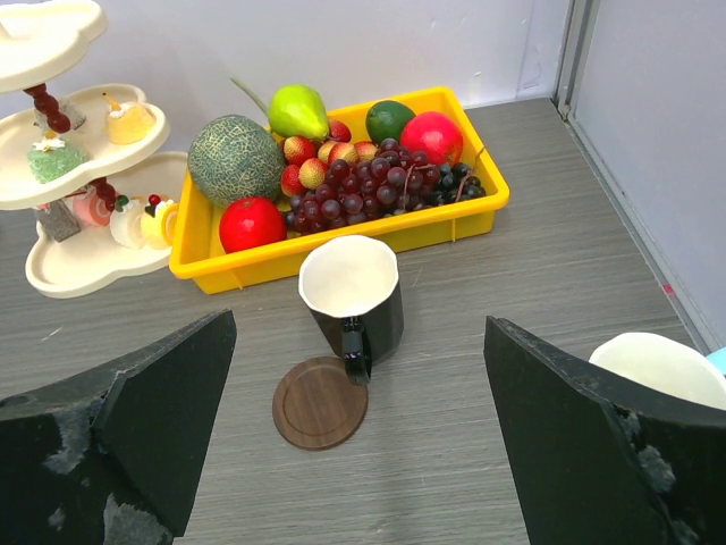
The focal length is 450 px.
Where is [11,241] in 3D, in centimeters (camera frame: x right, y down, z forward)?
(-51.8, -4.5, 64.5)

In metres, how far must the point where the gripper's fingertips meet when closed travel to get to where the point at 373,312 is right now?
0.191

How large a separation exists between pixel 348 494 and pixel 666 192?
0.457m

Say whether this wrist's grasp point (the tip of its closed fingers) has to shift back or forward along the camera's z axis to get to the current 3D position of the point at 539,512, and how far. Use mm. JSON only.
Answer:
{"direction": "back", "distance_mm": 47}

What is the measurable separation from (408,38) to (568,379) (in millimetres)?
653

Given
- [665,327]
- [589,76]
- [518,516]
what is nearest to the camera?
[518,516]

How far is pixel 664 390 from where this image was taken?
288mm

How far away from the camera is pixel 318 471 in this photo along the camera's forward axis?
0.375 meters

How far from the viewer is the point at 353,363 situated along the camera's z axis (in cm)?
32.8

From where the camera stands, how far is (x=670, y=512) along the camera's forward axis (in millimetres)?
62

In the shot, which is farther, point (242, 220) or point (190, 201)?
point (190, 201)

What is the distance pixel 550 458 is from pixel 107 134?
1.946 ft

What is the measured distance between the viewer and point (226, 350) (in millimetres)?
144

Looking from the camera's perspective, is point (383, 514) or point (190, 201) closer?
point (383, 514)

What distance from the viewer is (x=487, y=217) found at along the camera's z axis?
485mm

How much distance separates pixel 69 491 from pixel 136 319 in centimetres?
49.5

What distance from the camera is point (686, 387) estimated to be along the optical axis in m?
0.279

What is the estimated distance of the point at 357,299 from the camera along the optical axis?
0.376 m

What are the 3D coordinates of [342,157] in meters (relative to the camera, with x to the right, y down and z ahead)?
(-0.026, -0.133, 0.515)

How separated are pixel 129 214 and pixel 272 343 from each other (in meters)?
0.269

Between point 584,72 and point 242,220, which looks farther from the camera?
point 584,72

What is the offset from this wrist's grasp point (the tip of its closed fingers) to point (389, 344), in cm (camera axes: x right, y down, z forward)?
(2.5, 4.6, 24.4)

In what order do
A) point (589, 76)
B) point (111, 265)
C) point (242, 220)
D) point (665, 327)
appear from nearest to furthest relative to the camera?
point (665, 327) < point (242, 220) < point (111, 265) < point (589, 76)

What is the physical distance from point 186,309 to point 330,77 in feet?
1.327

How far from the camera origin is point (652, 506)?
2.54 inches

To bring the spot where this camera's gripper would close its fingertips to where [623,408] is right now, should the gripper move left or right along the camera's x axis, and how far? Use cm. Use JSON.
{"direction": "right", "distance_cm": 4.6}

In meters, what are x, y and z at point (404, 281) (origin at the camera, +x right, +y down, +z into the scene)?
(0.044, 0.010, 0.490)
